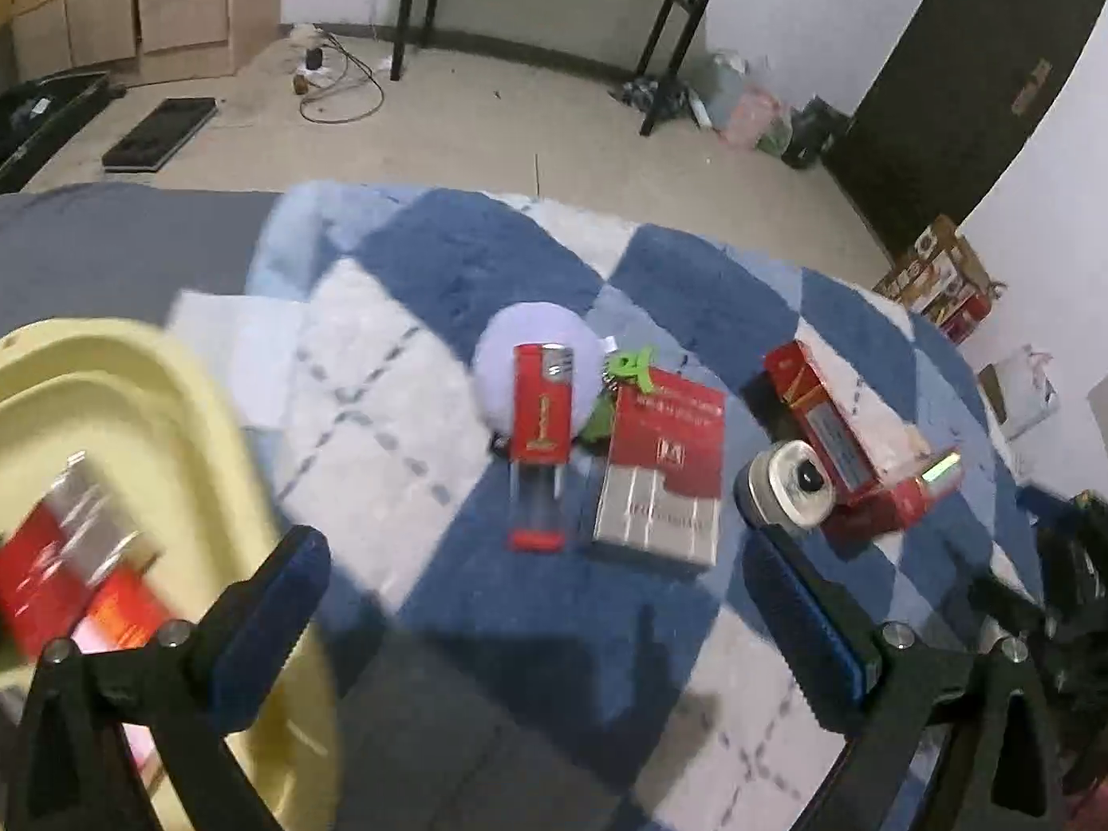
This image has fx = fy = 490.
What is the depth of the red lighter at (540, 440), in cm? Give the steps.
True span ≈ 8.2 cm
Opposite edges: (537, 552), (543, 344)
Span in pixels = sqrt((543 - 537)^2 + (552 - 344)^2) = 208 px
Depth = focal length * true span / span in pixels = 490 * 8.2 / 208 = 19.3 cm
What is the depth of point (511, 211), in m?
0.283
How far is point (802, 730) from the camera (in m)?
0.173
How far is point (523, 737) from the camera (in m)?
0.156
